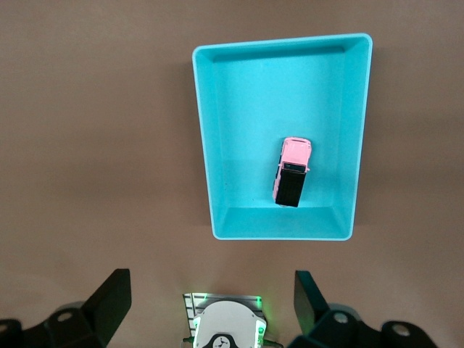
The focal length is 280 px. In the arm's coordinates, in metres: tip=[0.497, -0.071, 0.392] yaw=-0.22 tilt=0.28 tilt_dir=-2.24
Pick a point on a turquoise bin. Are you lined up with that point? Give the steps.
Turquoise bin: pixel (264, 92)
Going straight down, the gripper lands at: (251, 132)
Gap right in the picture ≈ 0.023 m
Gap up in the picture ≈ 0.074 m
Picture right, in the arm's axes = (cos(yaw), sin(yaw)) = (cos(-0.22), sin(-0.22)) = (0.976, -0.218)
Picture up, in the arm's axes = (-sin(yaw), cos(yaw)) = (0.218, 0.976)
Move = gap right × picture right + gap up × picture up = 0.023 × (0.976, -0.218) + 0.074 × (0.218, 0.976) = (0.039, 0.067) m
New position = tip + move = (0.497, -0.071) + (0.039, 0.067) = (0.536, -0.004) m
Distance to move = √(0.039² + 0.067²) = 0.078 m
Lined up (within 0.02 m)? 0.078 ≥ 0.02, so no
